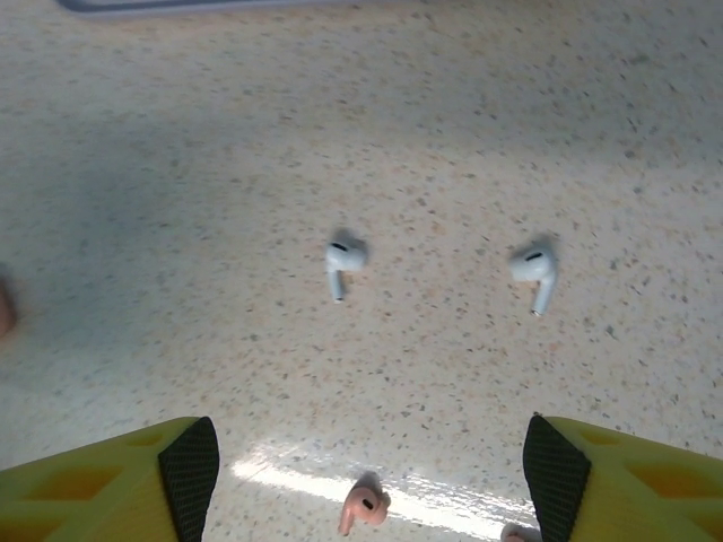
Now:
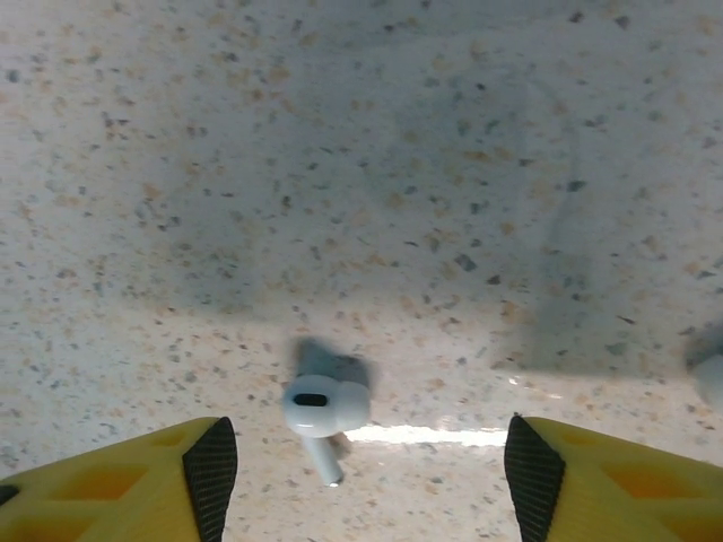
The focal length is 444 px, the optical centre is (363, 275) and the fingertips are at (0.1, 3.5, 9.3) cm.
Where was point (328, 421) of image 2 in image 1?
[344, 260]
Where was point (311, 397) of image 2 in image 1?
[337, 246]
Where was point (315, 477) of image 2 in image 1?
[327, 305]
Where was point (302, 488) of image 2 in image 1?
[318, 311]
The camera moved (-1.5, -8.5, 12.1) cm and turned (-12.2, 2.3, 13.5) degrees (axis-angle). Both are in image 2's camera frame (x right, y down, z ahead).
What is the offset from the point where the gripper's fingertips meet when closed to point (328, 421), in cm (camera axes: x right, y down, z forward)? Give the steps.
Match in image 1: (344, 260)
Lens distortion: small
Without the rotation = (344, 260) rotated by (12.2, -2.3, -13.5) degrees = (311, 171)
Shift in y = 171 - 421 = -250 px
Pixels from centre = 171 - 275 = -104 px
Depth = (focal length * move down - pixels from centre * move ahead) / shift = (444 * (-8.5) - (-104) * 12.1) / (-250) = (-3774 - (-1258.4)) / (-250) = -2515.6 / (-250) = 10.1 cm
Right of the camera = (x - centre x) * depth / focal length = (328 - 363) * 10.1 / 444 = -0.8 cm
Down from the camera = (y - centre y) * depth / focal length = (421 - 275) * 10.1 / 444 = 3.3 cm
From the fingertips = (right, down, depth) - fingertips = (-0.8, 3.3, 10.1) - (0.1, 3.5, 9.3) = (-0.9, -0.2, 0.8) cm
Between the fingers? maybe
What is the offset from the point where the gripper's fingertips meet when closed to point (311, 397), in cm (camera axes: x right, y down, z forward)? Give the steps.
Match in image 1: (337, 246)
Lens distortion: small
Without the rotation = (337, 246) rotated by (12.2, -2.3, -13.5) degrees = (300, 158)
Shift in y = 158 - 397 = -239 px
Pixels from centre = 158 - 275 = -117 px
Depth = (focal length * move down - pixels from centre * move ahead) / shift = (444 * (-8.5) - (-117) * 12.1) / (-239) = (-3774 - (-1415.7)) / (-239) = -2358.3 / (-239) = 9.9 cm
Right of the camera = (x - centre x) * depth / focal length = (311 - 363) * 9.9 / 444 = -1.2 cm
Down from the camera = (y - centre y) * depth / focal length = (397 - 275) * 9.9 / 444 = 2.7 cm
From the fingertips = (right, down, depth) - fingertips = (-1.2, 2.7, 9.9) - (0.1, 3.5, 9.3) = (-1.3, -0.8, 0.6) cm
Between the fingers? maybe
